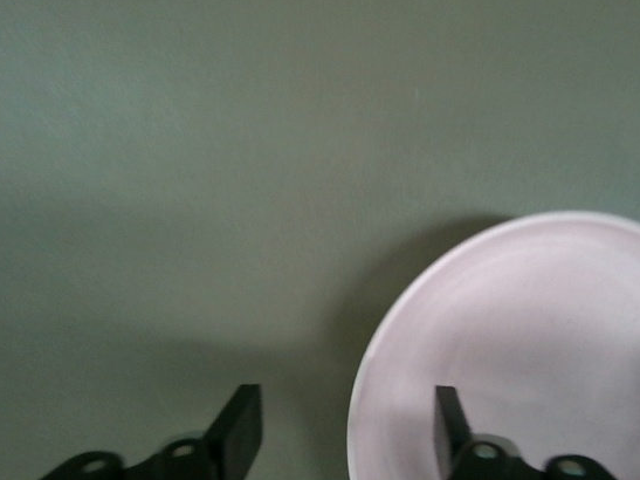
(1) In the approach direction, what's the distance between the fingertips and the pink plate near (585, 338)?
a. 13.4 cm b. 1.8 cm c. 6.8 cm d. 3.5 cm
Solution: c
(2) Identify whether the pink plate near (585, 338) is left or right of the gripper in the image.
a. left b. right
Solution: b
